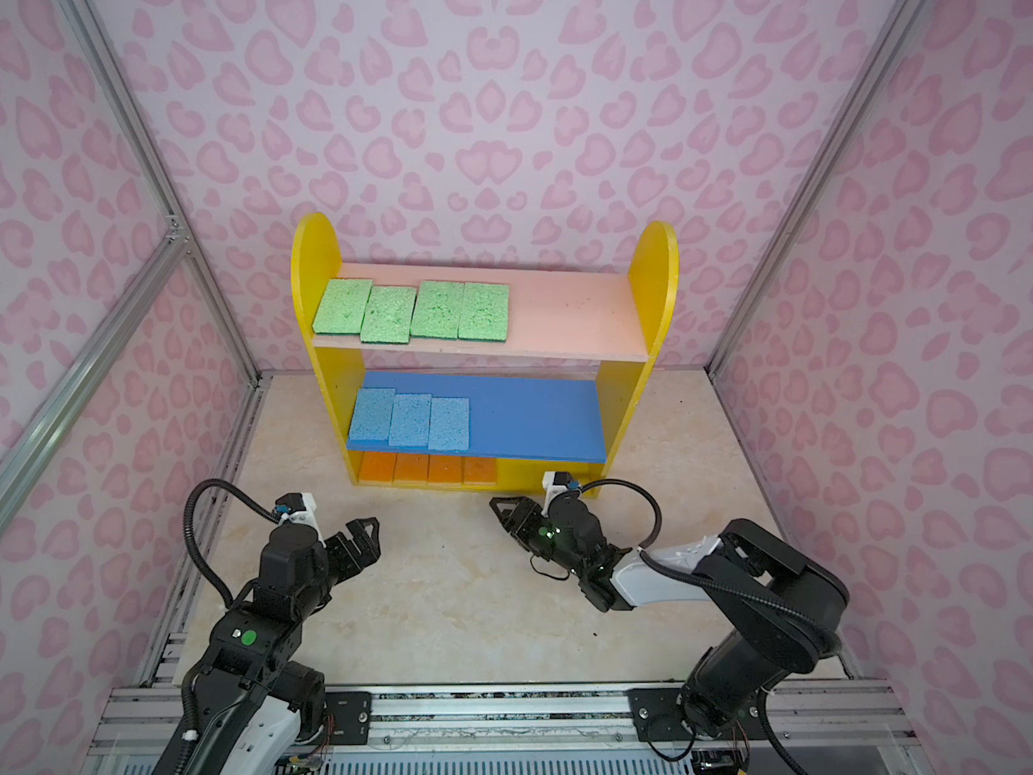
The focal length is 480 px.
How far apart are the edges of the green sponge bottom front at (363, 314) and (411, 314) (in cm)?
7.1
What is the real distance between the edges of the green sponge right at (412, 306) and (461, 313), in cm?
7.5
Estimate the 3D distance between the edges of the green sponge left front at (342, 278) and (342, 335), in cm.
11.6
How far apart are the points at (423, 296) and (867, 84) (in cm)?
77.5
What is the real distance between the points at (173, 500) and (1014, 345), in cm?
133.4
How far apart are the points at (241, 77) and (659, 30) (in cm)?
66.5
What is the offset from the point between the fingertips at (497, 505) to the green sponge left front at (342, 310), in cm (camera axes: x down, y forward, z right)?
-32.3, -17.5, -24.4
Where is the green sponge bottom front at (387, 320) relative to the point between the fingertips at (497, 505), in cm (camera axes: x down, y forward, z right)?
-30.6, -18.5, -17.7
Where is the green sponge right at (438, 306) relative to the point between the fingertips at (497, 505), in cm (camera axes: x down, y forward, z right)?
-33.1, -16.7, -10.3
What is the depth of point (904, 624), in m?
0.76
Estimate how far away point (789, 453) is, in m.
1.01
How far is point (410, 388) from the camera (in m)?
0.99
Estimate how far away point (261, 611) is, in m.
0.57
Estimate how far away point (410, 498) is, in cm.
100.2
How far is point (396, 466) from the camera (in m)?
1.02
